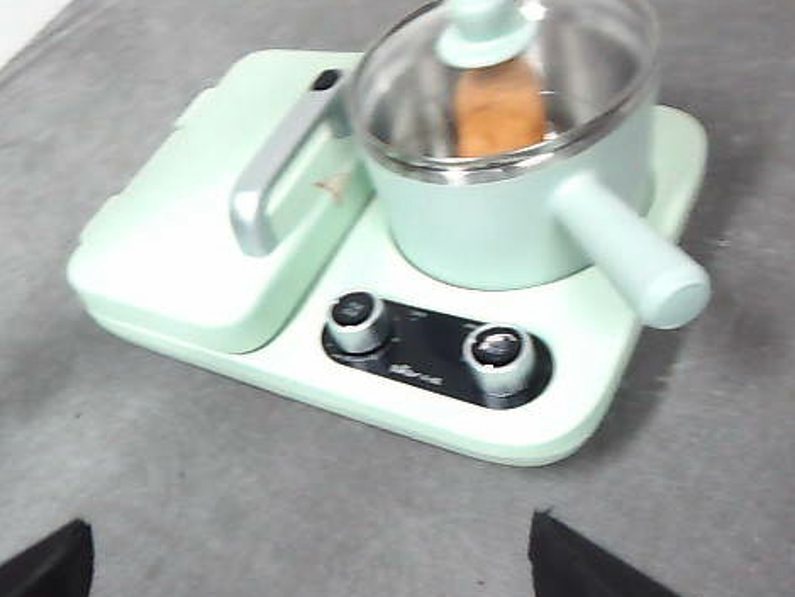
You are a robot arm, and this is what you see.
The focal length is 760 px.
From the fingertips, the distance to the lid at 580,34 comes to 14.7 in.
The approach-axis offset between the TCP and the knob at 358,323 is 11.5 in.
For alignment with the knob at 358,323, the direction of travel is right.
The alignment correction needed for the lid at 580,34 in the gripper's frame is 5.6 in right and 3.3 in up.
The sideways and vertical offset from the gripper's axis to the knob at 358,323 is 1.0 in right and 2.4 in down.
